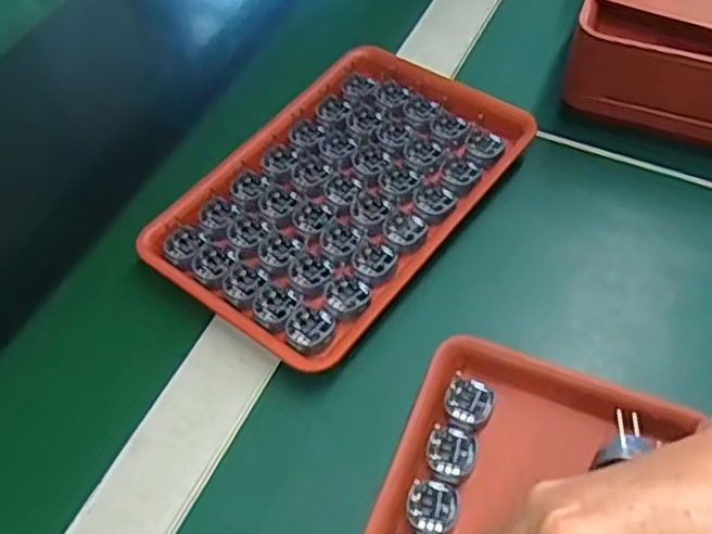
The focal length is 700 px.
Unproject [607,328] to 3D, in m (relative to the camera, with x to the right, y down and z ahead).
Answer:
(0.145, 0.035, 0.406)

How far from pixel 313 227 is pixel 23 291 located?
720 millimetres

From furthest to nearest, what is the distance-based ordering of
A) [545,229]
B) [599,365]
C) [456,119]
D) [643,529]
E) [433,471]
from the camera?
[456,119] > [545,229] > [599,365] > [433,471] > [643,529]

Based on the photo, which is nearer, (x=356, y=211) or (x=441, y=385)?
(x=441, y=385)

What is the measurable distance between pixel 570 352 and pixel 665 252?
0.094 meters

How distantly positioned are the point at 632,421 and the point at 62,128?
2.775 feet

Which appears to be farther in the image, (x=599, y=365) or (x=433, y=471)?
(x=599, y=365)

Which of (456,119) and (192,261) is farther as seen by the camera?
(456,119)

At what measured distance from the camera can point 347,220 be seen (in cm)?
44.8

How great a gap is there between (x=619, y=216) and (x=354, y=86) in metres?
0.209

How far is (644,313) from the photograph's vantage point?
41.1 cm

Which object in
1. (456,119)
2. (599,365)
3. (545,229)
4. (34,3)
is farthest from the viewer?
(34,3)

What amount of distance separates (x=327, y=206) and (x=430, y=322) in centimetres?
10.3

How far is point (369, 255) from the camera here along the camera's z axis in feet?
1.414

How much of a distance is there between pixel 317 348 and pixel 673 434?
191 mm

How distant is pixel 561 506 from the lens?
0.851 ft

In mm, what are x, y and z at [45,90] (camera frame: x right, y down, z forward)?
(-408, -231, 924)

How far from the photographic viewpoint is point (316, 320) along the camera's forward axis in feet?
1.335

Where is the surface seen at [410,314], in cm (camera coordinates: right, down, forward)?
(3.2, 2.8, 41.6)

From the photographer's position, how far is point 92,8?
0.867m

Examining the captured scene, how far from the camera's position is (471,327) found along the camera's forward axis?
413mm

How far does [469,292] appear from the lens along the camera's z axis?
1.379ft

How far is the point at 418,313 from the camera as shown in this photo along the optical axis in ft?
1.365
